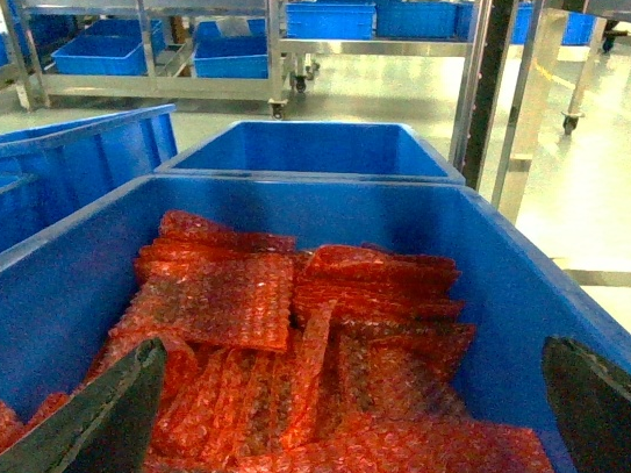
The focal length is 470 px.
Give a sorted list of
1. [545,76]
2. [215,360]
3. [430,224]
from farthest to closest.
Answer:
[545,76] > [430,224] > [215,360]

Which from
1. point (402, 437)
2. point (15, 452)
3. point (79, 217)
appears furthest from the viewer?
point (79, 217)

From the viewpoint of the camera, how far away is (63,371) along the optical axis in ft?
1.045

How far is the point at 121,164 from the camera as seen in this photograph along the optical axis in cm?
73.9

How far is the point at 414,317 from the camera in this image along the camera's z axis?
0.393 m

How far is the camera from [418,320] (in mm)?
394

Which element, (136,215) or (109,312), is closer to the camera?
(109,312)

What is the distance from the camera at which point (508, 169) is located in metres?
0.762

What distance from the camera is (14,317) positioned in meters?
0.276

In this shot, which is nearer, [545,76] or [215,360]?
[215,360]

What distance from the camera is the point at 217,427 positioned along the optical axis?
0.267m

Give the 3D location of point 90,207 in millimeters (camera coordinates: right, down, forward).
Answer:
(-189, -24, 389)

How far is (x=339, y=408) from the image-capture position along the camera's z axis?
306 millimetres

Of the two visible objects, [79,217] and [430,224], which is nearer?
[79,217]

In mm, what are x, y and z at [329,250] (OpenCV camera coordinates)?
(12, 13, 411)

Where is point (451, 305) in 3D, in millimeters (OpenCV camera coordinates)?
(116, 59, 401)

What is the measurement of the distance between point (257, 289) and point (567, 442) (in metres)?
0.310

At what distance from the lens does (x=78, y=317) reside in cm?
34.1

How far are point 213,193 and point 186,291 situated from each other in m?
0.139

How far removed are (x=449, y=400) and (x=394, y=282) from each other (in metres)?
0.109

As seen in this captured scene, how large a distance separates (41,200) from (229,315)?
319mm

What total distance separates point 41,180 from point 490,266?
500 millimetres

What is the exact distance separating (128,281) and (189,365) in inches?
6.15
